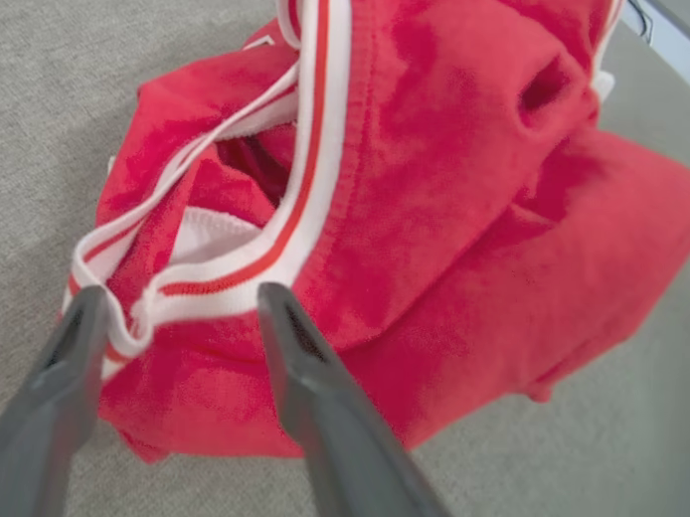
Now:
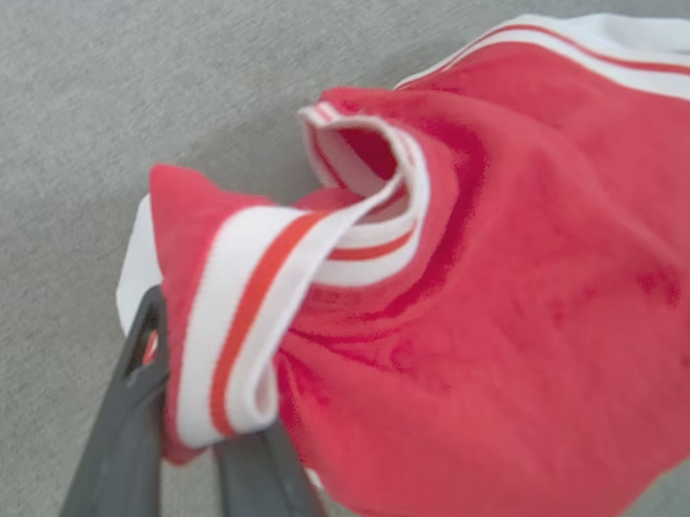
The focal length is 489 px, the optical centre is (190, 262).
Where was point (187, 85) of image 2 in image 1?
out of view
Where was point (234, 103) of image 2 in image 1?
out of view
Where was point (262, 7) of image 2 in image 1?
out of view
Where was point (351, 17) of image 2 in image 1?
out of view
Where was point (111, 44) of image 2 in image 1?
out of view
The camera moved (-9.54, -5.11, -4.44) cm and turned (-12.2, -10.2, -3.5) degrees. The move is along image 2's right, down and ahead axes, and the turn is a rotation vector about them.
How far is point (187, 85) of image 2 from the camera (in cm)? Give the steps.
Match in image 1: out of view, so can't triangulate
Depth ≈ 23.6 cm
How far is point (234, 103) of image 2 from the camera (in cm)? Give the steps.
Match in image 1: out of view, so can't triangulate
Depth ≈ 23.3 cm
